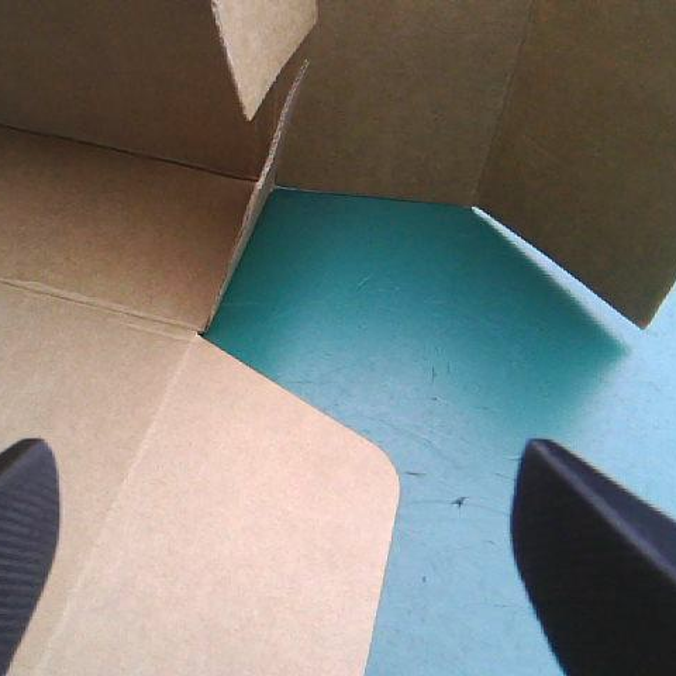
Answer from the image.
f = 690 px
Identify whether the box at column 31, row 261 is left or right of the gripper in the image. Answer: left
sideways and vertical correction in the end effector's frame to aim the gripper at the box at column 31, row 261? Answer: left 11.4 cm / down 2.1 cm
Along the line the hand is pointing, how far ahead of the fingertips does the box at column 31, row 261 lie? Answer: 20.3 cm
